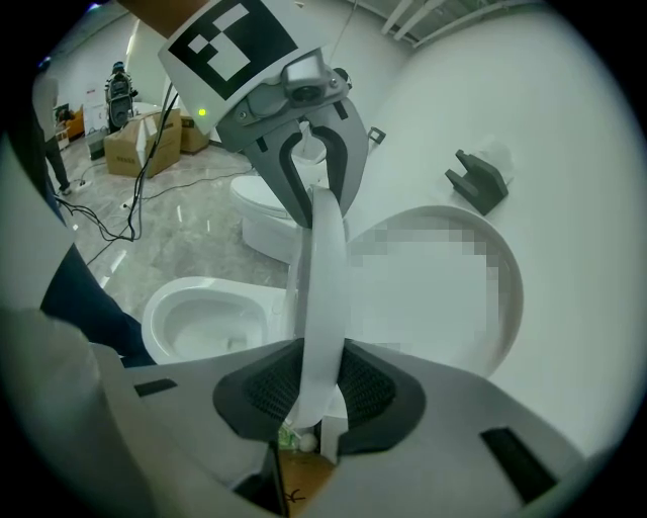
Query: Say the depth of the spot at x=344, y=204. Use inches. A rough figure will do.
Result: 6
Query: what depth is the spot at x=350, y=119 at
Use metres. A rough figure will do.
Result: 0.09
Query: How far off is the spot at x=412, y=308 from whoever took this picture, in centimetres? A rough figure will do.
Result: 24
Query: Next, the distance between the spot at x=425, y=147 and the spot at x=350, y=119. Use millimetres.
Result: 809
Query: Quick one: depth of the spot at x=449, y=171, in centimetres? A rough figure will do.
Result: 34
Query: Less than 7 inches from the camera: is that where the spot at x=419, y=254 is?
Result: nope
